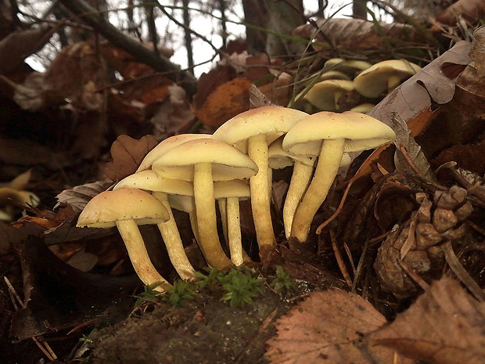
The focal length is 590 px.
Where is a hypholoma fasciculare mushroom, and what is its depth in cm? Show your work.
Position in the image: (256, 148)
Opposite edges: (258, 107), (263, 259)
Size in pixels = sqrt((263 - 258)**2 + (259 - 107)**2) = 152 px
Real size ~ 6.8 cm
Depth = focal length * real size / size in pixels = 590 * 6.8 / 152 = 26.4 cm
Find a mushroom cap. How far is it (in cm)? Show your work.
Position in the image: (335, 129)
Opposite edges: (285, 136), (392, 129)
Size in pixels = sqrt((392 - 285)**2 + (136 - 129)**2) = 107 px
Real size ~ 4.3 cm
Depth = focal length * real size / size in pixels = 590 * 4.3 / 107 = 23.7 cm
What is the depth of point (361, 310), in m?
0.22
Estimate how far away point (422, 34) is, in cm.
40.9
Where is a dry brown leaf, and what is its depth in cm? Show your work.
Position in the image: (356, 34)
Opposite edges: (293, 32), (422, 35)
Size in pixels = sqrt((422 - 293)**2 + (35 - 32)**2) = 129 px
Real size ~ 9.5 cm
Depth = focal length * real size / size in pixels = 590 * 9.5 / 129 = 43.4 cm
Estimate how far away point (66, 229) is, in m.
0.31
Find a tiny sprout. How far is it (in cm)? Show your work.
Position in the image: (239, 287)
Opposite edges: (222, 286), (260, 290)
Size in pixels = sqrt((260 - 222)**2 + (290 - 286)**2) = 38 px
Real size ~ 1.5 cm
Depth = focal length * real size / size in pixels = 590 * 1.5 / 38 = 23.3 cm
